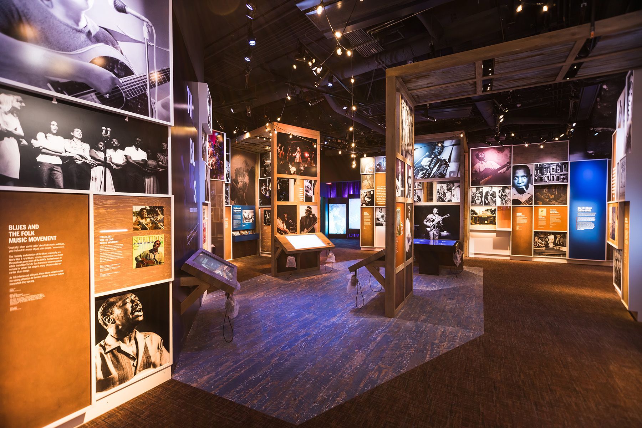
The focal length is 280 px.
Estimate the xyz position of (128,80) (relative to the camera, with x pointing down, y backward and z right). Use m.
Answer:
(-1.14, -2.41, -1.64)

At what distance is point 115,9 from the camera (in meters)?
2.30

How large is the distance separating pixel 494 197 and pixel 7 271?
12.1m

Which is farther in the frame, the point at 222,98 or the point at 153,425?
the point at 222,98

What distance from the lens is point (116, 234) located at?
2.38 m

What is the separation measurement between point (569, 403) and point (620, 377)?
3.03ft

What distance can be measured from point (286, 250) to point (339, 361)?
3.68 m

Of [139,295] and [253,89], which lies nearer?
[139,295]

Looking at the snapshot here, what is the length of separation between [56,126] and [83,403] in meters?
2.13

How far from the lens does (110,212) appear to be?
232cm

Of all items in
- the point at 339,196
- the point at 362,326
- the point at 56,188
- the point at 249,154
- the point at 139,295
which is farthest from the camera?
the point at 339,196

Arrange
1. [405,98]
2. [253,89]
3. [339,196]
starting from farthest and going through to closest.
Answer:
[339,196] > [253,89] > [405,98]

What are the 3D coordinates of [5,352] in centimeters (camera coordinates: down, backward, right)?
(89, -182, -203)

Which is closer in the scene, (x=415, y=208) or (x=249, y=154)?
(x=415, y=208)

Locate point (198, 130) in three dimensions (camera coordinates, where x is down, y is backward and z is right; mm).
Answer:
(-1426, -4836, -2091)

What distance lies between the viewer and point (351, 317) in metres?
4.52

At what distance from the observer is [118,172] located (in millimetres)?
2393

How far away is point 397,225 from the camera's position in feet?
14.9

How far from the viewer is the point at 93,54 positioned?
7.10 feet

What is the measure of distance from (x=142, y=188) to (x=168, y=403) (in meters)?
1.92

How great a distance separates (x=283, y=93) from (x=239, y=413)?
6.99m

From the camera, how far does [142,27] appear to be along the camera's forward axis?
2514 millimetres

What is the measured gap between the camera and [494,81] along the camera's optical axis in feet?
15.2
